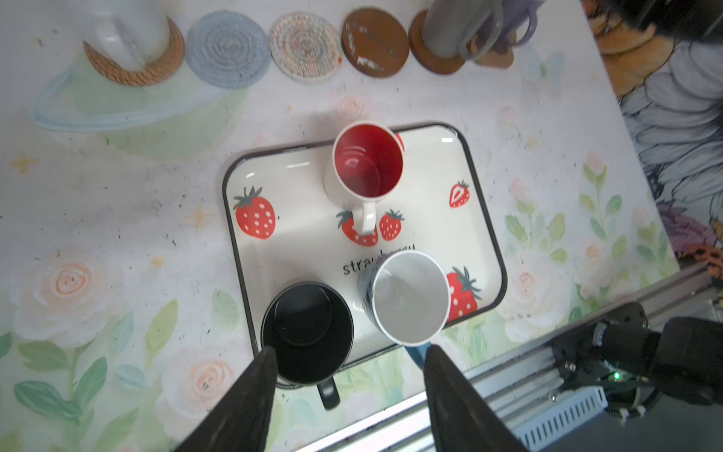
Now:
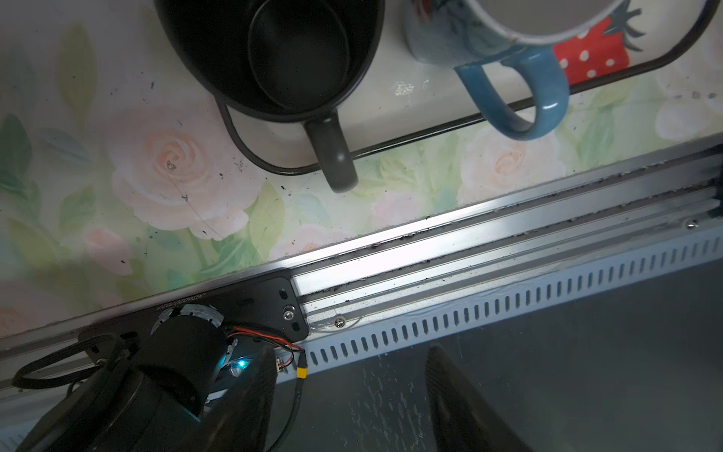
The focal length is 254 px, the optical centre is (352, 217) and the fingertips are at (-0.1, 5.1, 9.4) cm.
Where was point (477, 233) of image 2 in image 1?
[421, 418]
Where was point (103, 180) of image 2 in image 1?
[149, 402]
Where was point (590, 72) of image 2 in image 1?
[460, 312]
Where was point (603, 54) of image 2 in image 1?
[464, 301]
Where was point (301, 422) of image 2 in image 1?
out of view
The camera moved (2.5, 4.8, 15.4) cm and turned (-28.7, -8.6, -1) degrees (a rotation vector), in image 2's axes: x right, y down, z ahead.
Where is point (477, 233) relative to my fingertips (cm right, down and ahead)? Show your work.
In image 1: (421, 418)
Lens distortion: small, but non-square pixels can throw off triangulation
Depth ≈ 23.8 cm
Right of the camera = (x - centre x) × depth / focal length = (477 - 352) × 23.8 / 254 = 11.7 cm
Down from the camera = (y - centre y) × depth / focal length = (233 - 217) × 23.8 / 254 = 1.5 cm
Offset = (right, down, depth) - fingertips = (11.7, 1.5, 23.8) - (-0.1, 5.1, 9.4) = (11.8, -3.6, 14.4) cm
Between the fingers? no
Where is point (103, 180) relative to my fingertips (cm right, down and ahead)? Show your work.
In image 1: (149, 402)
Lens distortion: small
Corrected for the turn = (149, 402) rotated by (28.7, 8.6, 1) degrees = (232, 240)
Disparity in x = 232 - 103 = 129 px
Pixels from centre = 232 - 352 = -120 px
Depth = (focal length × move right - pixels from centre × move ahead) / disparity = (254 × 2.5 - (-120) × 15.4) / 129 = (635 - (-1848)) / 129 = 2483 / 129 = 19.2 cm
Right of the camera ≈ -18.8 cm
Down from the camera ≈ -2.6 cm
Offset = (right, down, depth) - fingertips = (-18.8, -2.6, 19.2) - (-0.1, 5.1, 9.4) = (-18.7, -7.7, 9.8) cm
Between the fingers? no
